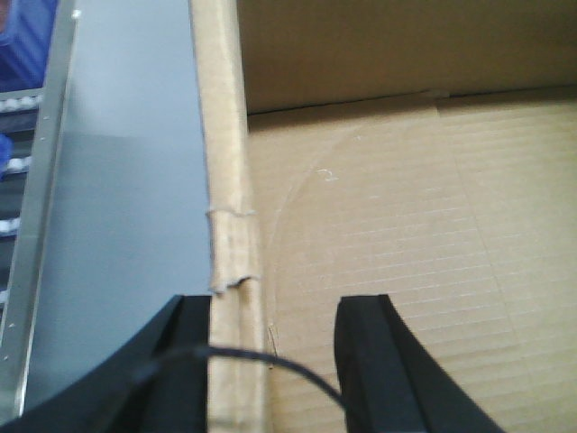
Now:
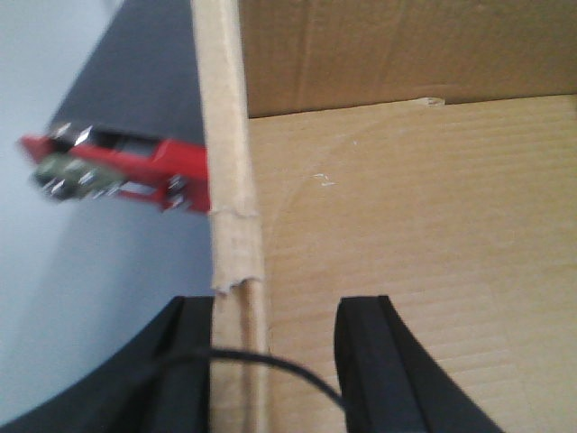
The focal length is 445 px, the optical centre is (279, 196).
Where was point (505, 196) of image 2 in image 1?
[509, 189]
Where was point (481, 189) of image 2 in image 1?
[486, 182]
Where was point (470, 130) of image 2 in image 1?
[475, 122]
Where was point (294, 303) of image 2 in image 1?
[297, 295]
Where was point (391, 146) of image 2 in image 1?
[395, 138]
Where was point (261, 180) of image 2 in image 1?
[265, 173]
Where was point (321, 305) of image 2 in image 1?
[324, 297]
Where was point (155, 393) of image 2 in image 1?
on the gripper
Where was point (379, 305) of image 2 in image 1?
on the gripper
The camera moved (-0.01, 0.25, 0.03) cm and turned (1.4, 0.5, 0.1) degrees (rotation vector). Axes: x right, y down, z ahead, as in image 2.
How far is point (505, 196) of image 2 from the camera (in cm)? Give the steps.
Match in image 1: (509, 189)
Lens distortion: small
With the camera's turn undone = (509, 189) rotated by (-1.4, -0.5, -0.1) degrees = (504, 199)
Disparity in y = 199 - 196 = 3 px, too small to triangulate
Depth by eye: about 30.3 cm
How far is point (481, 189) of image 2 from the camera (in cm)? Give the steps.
Match in image 1: (486, 182)
Lens distortion: small
With the camera's turn undone = (486, 182) rotated by (-1.4, -0.5, -0.1) degrees = (481, 193)
Disparity in y = 193 - 189 = 4 px, too small to triangulate
Depth by eye: about 30.3 cm
